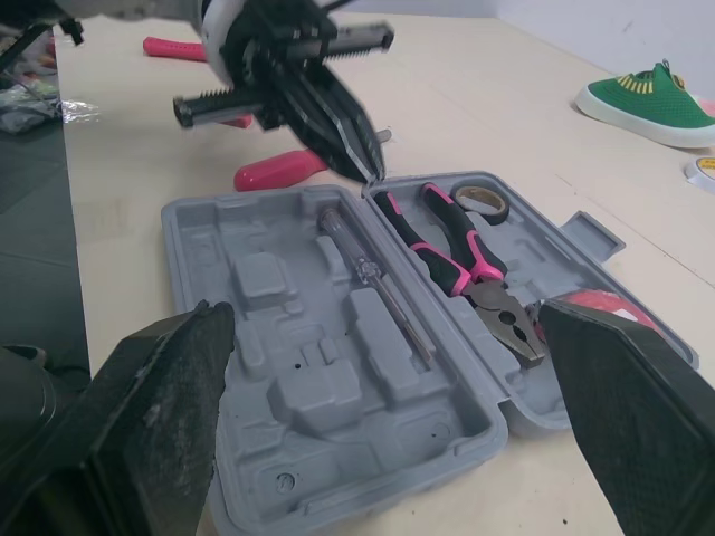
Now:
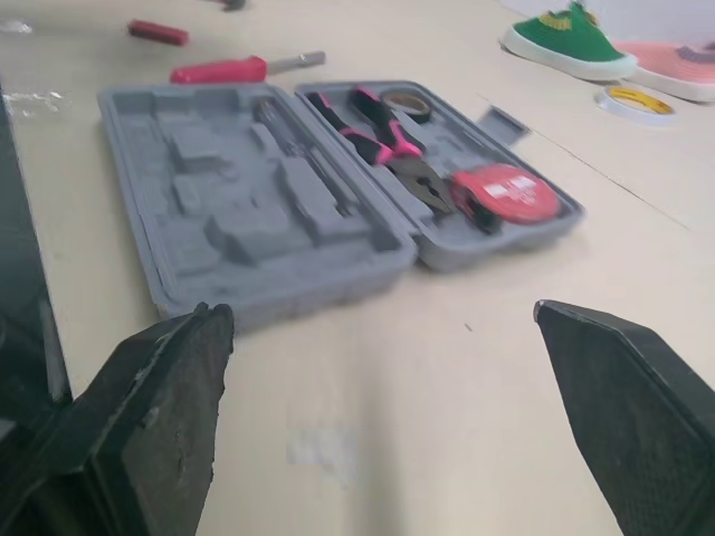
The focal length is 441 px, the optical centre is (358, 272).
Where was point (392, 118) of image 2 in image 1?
[468, 227]
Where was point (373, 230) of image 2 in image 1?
[454, 388]
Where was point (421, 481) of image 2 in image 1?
out of view
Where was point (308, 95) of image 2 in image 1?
[376, 196]
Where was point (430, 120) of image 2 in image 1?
[508, 219]
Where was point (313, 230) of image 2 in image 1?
[387, 393]
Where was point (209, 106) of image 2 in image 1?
[273, 214]
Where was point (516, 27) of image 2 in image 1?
[591, 88]
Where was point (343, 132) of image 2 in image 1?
[415, 247]
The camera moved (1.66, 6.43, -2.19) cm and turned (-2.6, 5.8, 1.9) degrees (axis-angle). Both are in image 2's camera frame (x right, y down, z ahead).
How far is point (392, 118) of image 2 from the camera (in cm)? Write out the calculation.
Match in image 1: (468, 227)
Lens distortion: small
Corrected for the turn = (468, 227) rotated by (2.6, -5.8, -1.9) degrees = (420, 205)
Shift in y = 205 - 118 = 87 px
Pixels from centre = 205 - 272 = -67 px
Depth = (focal length * move down - pixels from centre * move ahead) / shift = (441 * 6.43 - (-67) * (-2.19)) / 87 = (2835.63 - 146.73) / 87 = 2688.9 / 87 = 30.9 cm
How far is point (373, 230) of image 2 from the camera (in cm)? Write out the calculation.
Match in image 1: (454, 388)
Lens distortion: small
Corrected for the turn = (454, 388) rotated by (2.6, -5.8, -1.9) degrees = (411, 363)
Shift in y = 363 - 230 = 133 px
Pixels from centre = 363 - 272 = 91 px
Depth = (focal length * move down - pixels from centre * move ahead) / shift = (441 * 6.43 - 91 * (-2.19)) / 133 = (2835.63 - (-199.29)) / 133 = 3034.92 / 133 = 22.8 cm
